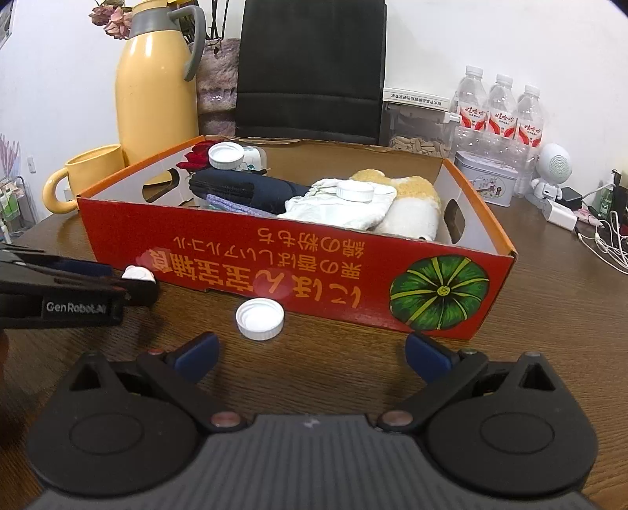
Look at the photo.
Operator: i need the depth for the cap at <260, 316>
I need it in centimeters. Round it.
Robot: About 18 cm
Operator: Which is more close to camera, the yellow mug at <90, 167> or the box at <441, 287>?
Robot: The box
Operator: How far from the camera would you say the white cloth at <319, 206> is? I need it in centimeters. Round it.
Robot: About 22 cm
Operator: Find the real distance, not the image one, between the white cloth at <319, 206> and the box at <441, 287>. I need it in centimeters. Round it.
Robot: About 11 cm
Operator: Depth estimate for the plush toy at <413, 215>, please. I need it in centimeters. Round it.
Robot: About 23 cm
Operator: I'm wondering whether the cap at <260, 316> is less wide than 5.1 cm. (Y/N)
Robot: Y
